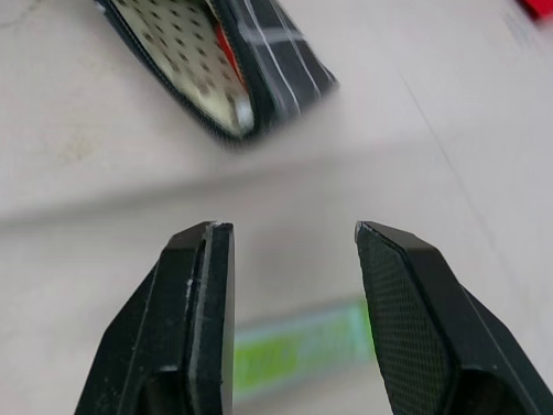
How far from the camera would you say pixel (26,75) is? Depth: 179 mm.
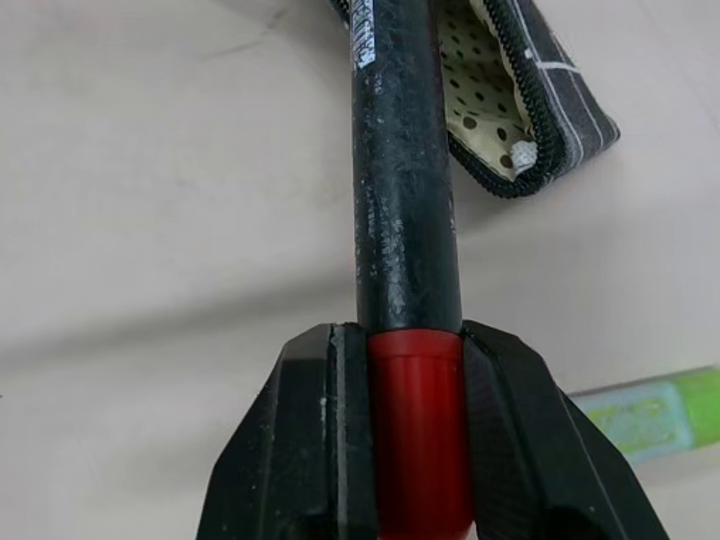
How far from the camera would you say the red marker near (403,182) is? Depth: 101 mm.
